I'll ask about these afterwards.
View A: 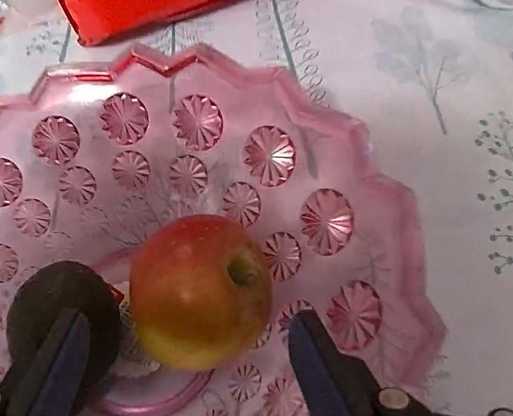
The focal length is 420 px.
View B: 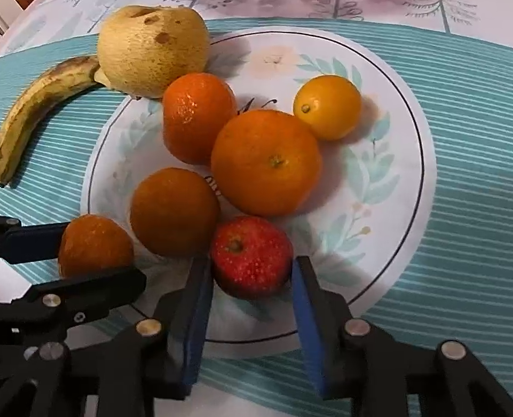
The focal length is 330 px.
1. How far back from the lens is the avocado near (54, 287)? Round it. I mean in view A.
The camera is 16 cm from the avocado near (54, 287).
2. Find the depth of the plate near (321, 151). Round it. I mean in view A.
The plate near (321, 151) sits about 18 cm away.
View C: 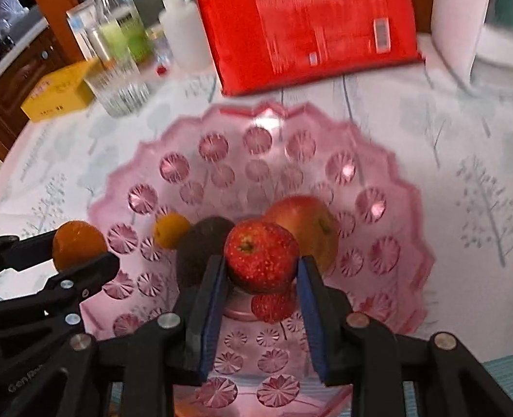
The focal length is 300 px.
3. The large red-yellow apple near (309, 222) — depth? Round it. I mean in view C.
Approximately 20 cm.
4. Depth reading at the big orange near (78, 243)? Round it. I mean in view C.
16 cm, roughly.
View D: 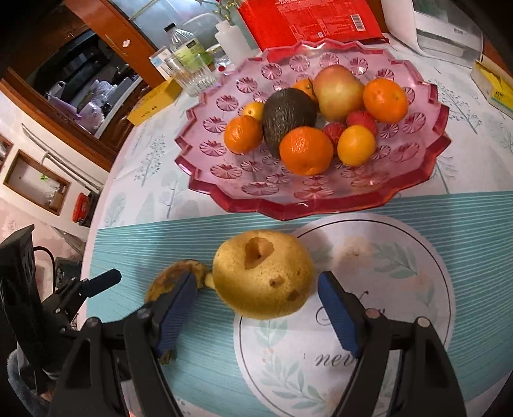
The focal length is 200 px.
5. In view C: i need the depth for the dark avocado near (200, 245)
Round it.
Looks like 22 cm.
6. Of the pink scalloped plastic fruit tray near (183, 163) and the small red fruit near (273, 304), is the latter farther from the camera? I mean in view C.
nope
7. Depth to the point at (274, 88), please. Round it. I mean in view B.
Depth: 18 cm.
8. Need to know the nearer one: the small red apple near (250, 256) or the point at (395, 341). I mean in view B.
The point at (395, 341) is in front.
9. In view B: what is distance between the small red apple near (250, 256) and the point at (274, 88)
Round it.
approx 11 cm
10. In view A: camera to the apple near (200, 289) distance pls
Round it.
Roughly 15 cm from the viewpoint.
